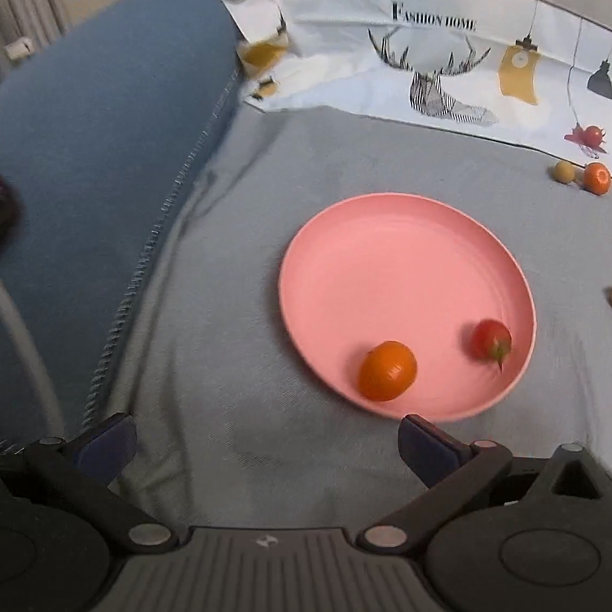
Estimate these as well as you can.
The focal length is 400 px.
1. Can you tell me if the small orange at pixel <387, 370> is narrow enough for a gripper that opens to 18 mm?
Nope
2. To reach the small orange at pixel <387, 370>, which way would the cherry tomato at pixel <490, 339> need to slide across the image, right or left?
left
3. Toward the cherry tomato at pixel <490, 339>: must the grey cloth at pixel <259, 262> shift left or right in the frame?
right
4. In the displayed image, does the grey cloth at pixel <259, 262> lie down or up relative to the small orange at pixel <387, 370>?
up
